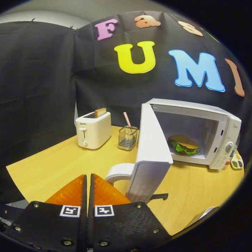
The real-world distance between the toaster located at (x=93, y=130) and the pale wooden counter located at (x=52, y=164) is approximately 242 mm.
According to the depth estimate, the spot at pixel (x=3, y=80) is 346 mm from the camera.
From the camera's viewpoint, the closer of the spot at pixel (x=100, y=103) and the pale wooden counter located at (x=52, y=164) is the pale wooden counter located at (x=52, y=164).
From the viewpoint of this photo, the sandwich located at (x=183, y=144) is 397 mm away.
